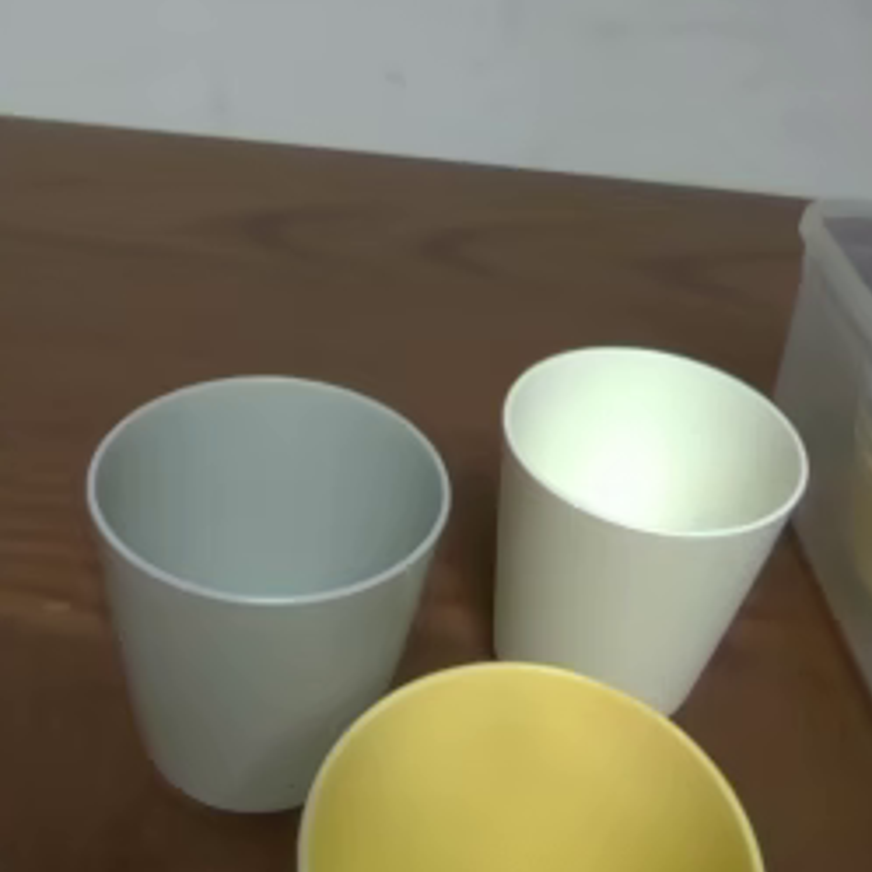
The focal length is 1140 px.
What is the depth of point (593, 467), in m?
0.32
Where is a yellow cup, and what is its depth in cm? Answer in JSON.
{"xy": [527, 845], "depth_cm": 22.6}
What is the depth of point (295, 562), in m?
0.30
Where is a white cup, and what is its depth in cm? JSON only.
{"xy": [653, 464], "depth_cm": 32.2}
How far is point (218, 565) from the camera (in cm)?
29.6
